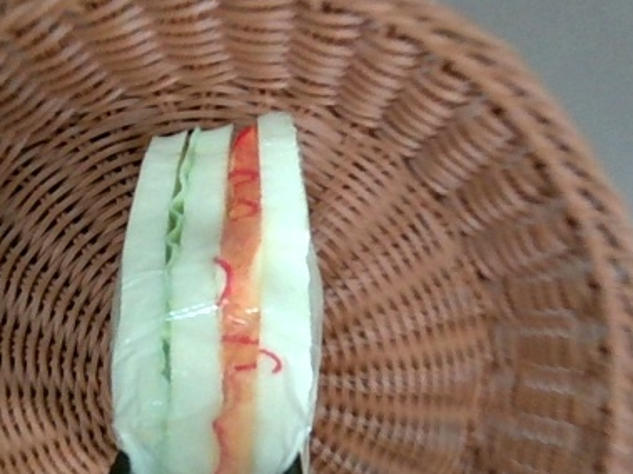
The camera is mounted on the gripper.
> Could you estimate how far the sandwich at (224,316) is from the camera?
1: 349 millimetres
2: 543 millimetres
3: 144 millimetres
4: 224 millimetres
3
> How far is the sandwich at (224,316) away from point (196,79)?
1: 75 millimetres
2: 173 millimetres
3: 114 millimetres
3
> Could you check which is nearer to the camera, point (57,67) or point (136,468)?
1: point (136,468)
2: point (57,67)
1
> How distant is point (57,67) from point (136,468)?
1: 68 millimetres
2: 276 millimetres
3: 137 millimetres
3
